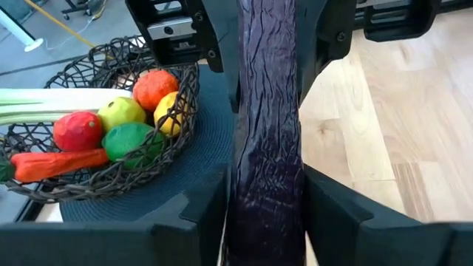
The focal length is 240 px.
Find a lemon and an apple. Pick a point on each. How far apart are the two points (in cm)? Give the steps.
Lemon: at (171, 113), depth ≈ 28.4 cm
Apple: at (121, 111), depth ≈ 37.3 cm
Gap across the image ≈ 10.4 cm
Depth gap = 37.3 - 28.4 = 8.9 cm
Distance = √(gap across the image² + depth gap²) = √(10.4² + 8.9²) = 13.7 cm
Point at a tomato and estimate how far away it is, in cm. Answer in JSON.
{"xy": [76, 129], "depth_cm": 33.6}
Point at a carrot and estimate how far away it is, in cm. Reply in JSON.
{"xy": [60, 162], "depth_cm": 32.9}
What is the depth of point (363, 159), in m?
0.293
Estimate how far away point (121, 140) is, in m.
0.328
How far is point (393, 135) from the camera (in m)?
0.299
